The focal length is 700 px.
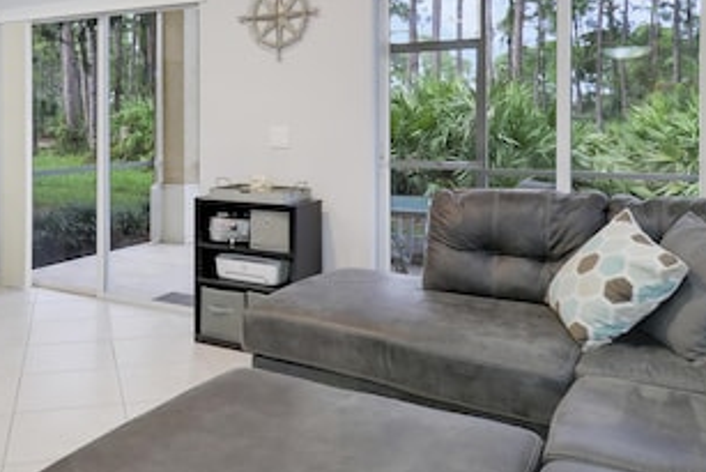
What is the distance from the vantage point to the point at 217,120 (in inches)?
168

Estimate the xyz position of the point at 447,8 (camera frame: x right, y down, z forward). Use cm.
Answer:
(48, -122, 379)

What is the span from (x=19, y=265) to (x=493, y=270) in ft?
11.9

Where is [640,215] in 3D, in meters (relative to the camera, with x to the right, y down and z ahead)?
(1.04, -0.09, 2.86)

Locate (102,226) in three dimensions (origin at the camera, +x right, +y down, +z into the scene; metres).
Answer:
(-1.80, -0.06, 4.83)

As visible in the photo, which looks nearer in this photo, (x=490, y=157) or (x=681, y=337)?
(x=681, y=337)

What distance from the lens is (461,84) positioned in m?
3.84

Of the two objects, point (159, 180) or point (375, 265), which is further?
point (159, 180)

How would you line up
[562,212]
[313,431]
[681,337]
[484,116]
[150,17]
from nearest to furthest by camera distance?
[313,431]
[681,337]
[562,212]
[484,116]
[150,17]

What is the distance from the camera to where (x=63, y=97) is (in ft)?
16.1

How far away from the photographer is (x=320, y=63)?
394cm

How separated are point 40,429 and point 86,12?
3001 mm

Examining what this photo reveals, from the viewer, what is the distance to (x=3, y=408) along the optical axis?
292 cm

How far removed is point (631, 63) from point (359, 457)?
2692 mm

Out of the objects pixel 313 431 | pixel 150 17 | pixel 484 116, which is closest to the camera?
pixel 313 431

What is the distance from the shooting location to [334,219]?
4.00 m

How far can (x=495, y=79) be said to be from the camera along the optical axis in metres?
3.77

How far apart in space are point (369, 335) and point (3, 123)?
3.74 meters

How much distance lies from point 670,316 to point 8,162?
14.5 ft

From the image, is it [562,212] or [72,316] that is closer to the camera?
[562,212]

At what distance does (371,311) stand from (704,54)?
190 centimetres

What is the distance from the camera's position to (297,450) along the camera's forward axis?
1.57 meters

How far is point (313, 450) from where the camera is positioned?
5.16 feet
